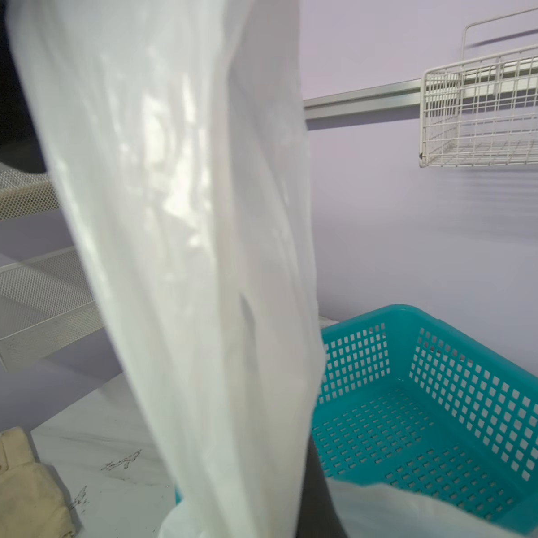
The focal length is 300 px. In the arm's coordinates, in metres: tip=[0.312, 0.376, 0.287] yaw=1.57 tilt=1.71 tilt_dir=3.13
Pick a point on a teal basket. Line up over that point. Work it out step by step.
Teal basket: pixel (433, 419)
Where the gripper would land: below the picture
Gap right in the picture: about 0.176 m
Gap up in the picture: about 0.237 m
Picture right, in the arm's axes = (cos(yaw), sin(yaw)) = (cos(1.57), sin(1.57)) = (0.001, 1.000)
Picture up, in the arm's axes = (-sin(yaw), cos(yaw)) = (-1.000, 0.001)
Move = gap right * picture right + gap up * picture up = 0.176 * (0.001, 1.000) + 0.237 * (-1.000, 0.001) = (-0.237, 0.176) m
Target = tip + move = (0.312, 0.376) + (-0.237, 0.176) = (0.075, 0.552) m
Length of the move = sqrt((-0.237)^2 + 0.176^2) = 0.295 m
Lined up before the move (within 0.02 m)? 0.295 >= 0.02, so no
